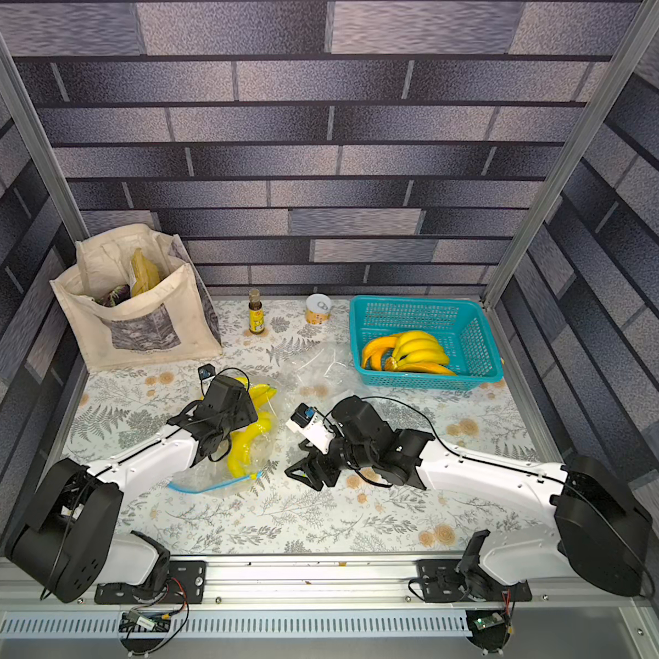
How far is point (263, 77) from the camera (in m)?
0.810
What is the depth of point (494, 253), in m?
1.154
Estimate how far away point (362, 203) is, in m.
1.034
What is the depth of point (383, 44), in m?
0.770
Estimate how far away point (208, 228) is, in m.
1.086
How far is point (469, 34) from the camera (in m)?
0.761
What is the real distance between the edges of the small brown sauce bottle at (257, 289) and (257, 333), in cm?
14.0
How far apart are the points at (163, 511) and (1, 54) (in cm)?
94.8
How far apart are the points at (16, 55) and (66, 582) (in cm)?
92.2
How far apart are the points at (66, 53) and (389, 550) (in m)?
1.161
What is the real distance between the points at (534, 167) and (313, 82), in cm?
57.1
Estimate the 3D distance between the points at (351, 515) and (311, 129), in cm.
84.5
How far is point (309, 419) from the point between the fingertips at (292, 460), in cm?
13.6
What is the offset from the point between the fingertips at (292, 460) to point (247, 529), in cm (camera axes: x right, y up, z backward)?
-9.1, -14.8, -1.9
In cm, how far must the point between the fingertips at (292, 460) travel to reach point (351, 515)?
18.2
